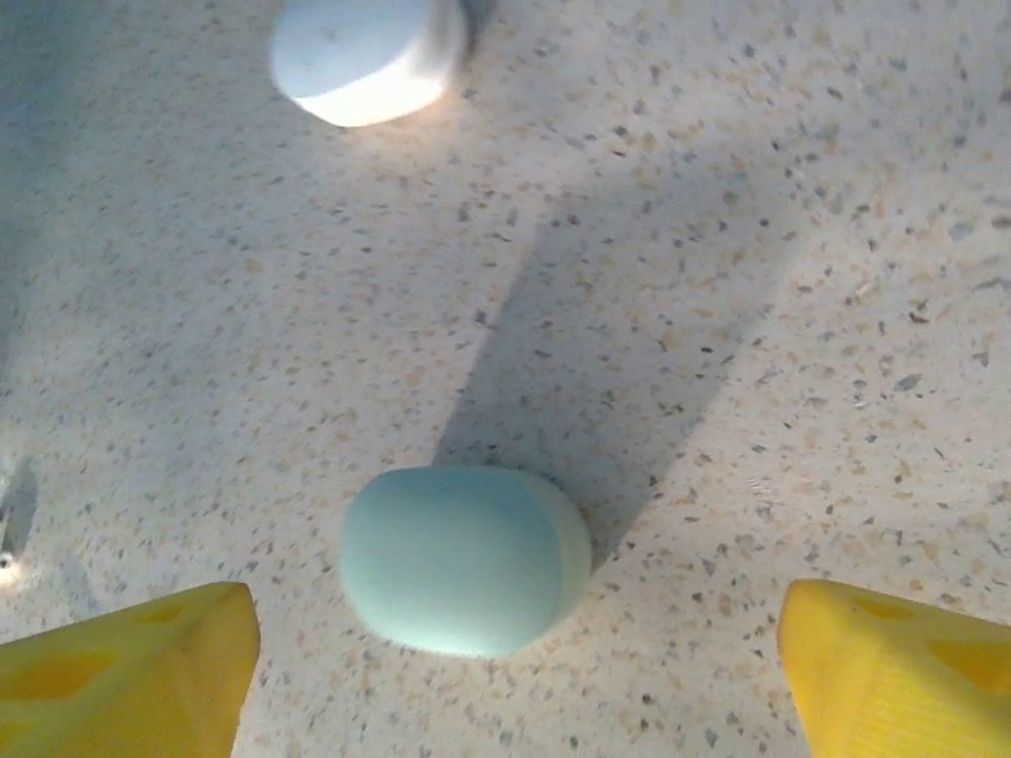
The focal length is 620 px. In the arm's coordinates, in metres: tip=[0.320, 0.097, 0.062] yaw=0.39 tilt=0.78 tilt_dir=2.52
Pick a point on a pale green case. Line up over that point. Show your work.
Pale green case: at (463, 556)
Spot straight below the gripper: (628, 574)
Gap right in the image ≈ -0.027 m
Gap up in the image ≈ 0.006 m
Image right, in the arm's axes = (cos(yaw), sin(yaw)) = (cos(0.39), sin(0.39)) = (0.925, 0.380)
Image up, in the arm's axes = (-sin(yaw), cos(yaw)) = (-0.380, 0.925)
Move = gap right · image right + gap up · image up = -0.027 · (0.925, 0.380) + 0.006 · (-0.380, 0.925) = (-0.027, -0.005) m
Goal = tip + move = (0.320, 0.097) + (-0.027, -0.005) = (0.293, 0.092) m
Distance to move = √((-0.027)² + (-0.005)²) = 0.027 m
Lined up already (within 0.02 m)? 0.027 ≥ 0.02, so no
